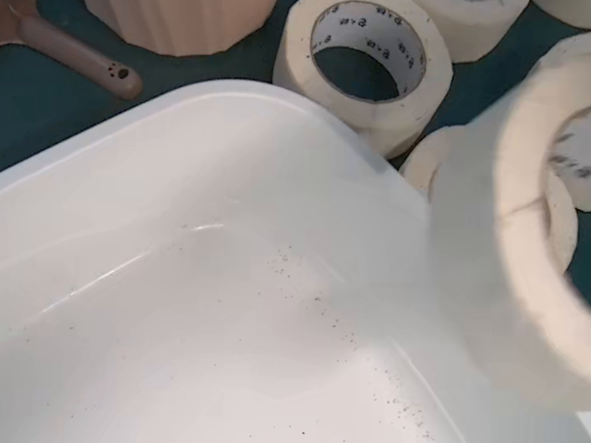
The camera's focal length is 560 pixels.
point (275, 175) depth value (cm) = 34.8
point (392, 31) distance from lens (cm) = 43.2
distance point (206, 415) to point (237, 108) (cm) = 16.0
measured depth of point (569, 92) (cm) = 21.1
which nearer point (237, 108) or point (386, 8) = point (237, 108)
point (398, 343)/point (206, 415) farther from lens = point (398, 343)
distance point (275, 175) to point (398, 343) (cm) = 12.2
